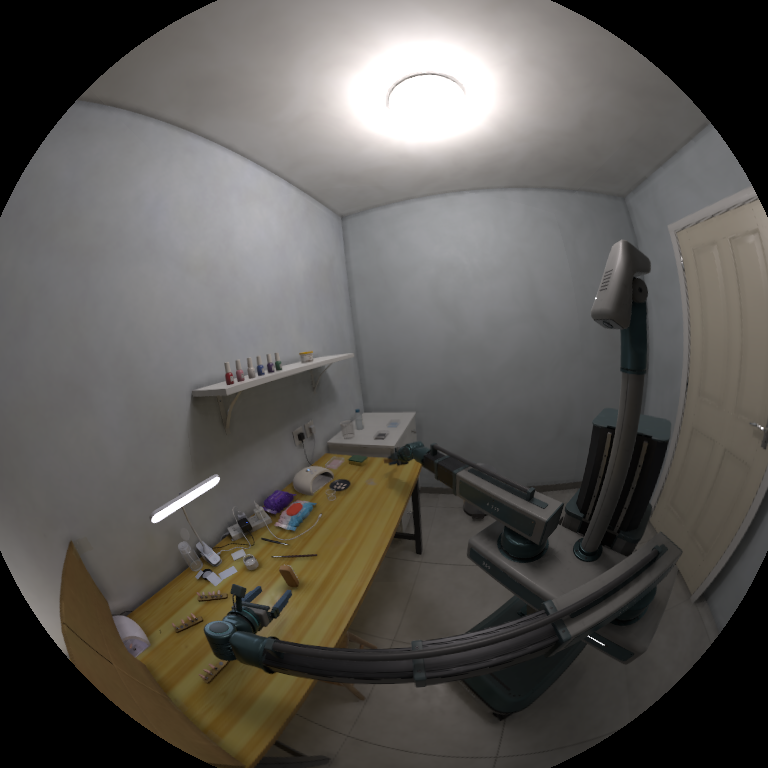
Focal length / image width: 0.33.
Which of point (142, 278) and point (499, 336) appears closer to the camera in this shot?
point (142, 278)

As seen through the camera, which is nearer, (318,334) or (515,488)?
(515,488)

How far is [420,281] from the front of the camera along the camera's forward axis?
1754mm

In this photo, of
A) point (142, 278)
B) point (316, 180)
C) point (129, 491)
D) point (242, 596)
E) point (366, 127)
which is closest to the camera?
point (242, 596)

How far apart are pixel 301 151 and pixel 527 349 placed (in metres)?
1.92

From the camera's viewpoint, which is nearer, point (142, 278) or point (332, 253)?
point (142, 278)

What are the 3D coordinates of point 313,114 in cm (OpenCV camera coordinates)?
(-31.4, -120.2, 62.6)

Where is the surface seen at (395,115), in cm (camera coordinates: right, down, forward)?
(5.3, -123.6, 68.5)

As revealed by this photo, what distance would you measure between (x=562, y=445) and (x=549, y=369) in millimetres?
646

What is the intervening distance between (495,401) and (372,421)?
93.7 cm

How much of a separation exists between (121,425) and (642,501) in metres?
1.41

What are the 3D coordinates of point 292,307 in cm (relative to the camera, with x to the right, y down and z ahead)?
(-50.8, -42.5, 129.5)

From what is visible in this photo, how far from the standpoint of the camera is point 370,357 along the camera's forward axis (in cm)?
201.5

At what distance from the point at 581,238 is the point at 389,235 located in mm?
1518

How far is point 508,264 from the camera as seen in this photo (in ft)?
4.97

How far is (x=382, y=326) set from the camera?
192.6 cm

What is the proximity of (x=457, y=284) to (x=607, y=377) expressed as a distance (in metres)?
1.40

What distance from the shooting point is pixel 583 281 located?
133.8 cm

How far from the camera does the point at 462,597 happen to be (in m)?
1.01

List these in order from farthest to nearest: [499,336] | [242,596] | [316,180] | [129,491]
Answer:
[499,336], [316,180], [129,491], [242,596]

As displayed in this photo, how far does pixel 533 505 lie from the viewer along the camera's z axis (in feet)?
1.55

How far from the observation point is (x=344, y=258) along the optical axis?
6.185 feet

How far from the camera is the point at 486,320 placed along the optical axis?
5.461 ft
